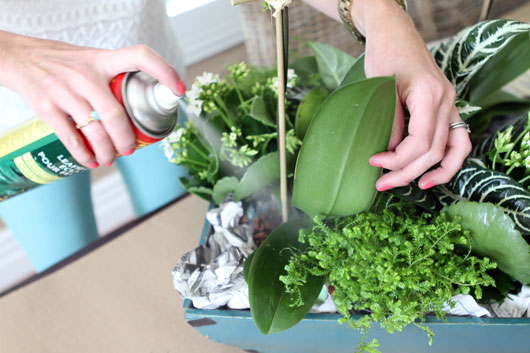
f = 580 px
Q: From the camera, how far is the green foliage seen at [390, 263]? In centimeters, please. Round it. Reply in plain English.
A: Relative to the camera, the green foliage seen at [390, 263] sits at a depth of 62 centimeters.
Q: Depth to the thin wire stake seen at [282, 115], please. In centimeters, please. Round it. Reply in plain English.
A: The range from the camera to the thin wire stake seen at [282, 115] is 63 centimeters.
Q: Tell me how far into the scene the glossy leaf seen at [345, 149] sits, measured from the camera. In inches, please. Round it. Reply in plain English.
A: Along the camera's viewing axis, the glossy leaf seen at [345, 149] is 25 inches out.
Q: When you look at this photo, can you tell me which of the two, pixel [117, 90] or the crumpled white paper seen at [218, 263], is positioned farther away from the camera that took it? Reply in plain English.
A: For pixel [117, 90] versus the crumpled white paper seen at [218, 263], the deeper object is the crumpled white paper seen at [218, 263].
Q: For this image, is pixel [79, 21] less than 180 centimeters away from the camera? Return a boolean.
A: True
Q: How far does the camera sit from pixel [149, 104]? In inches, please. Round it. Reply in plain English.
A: The estimated depth of pixel [149, 104] from the camera is 23 inches.
